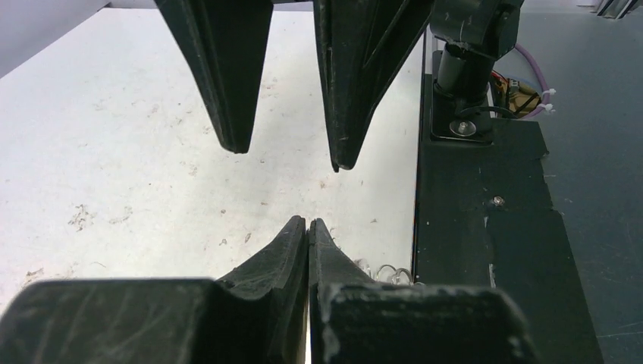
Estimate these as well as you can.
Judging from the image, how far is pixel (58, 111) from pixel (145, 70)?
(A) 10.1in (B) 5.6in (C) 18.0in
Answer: B
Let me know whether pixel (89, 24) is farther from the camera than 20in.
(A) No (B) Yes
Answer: B
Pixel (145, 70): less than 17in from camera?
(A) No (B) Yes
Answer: A
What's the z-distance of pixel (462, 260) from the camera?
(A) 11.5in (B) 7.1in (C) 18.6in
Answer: A
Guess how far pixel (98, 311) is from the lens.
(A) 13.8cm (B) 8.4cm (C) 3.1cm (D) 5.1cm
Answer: C
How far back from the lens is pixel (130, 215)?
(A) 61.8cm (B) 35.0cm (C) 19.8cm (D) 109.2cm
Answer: B
